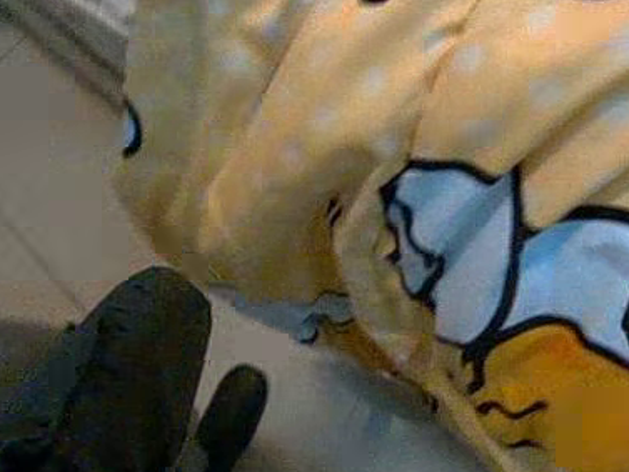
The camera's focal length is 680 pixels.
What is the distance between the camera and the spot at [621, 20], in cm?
around 20.5 centimeters

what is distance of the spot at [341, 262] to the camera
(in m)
around 0.344 meters

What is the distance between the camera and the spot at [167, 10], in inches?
around 13.6 inches

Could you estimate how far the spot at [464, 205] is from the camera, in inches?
around 10.2 inches

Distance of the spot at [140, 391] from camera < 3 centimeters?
no

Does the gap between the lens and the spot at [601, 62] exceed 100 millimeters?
yes

